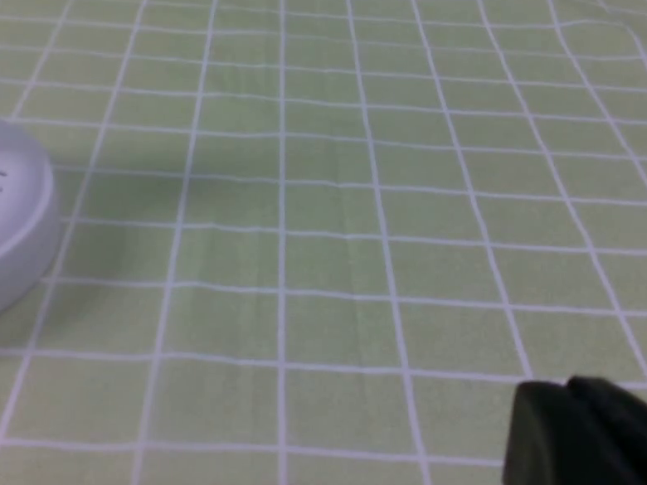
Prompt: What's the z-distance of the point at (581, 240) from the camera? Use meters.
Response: 0.359 m

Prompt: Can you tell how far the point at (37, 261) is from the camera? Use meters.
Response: 0.277 m

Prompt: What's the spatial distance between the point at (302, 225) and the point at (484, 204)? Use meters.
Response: 0.093 m

